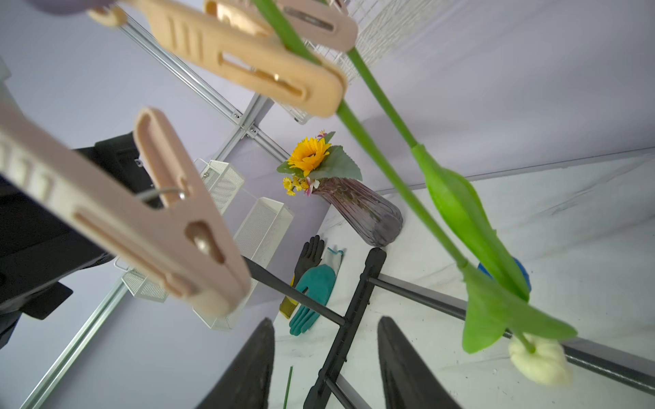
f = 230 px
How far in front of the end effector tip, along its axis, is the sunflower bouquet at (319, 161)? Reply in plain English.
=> The fingertips would come level with the sunflower bouquet at (319, 161) after a forward move of 12.0 inches.
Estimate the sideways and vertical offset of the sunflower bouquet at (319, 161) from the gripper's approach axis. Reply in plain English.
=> Aligning the claw with the sunflower bouquet at (319, 161) in the tool frame takes 0.4 inches left and 1.1 inches down.
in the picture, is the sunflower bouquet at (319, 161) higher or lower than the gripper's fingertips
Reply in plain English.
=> In the picture, the sunflower bouquet at (319, 161) appears higher than the gripper's fingertips.
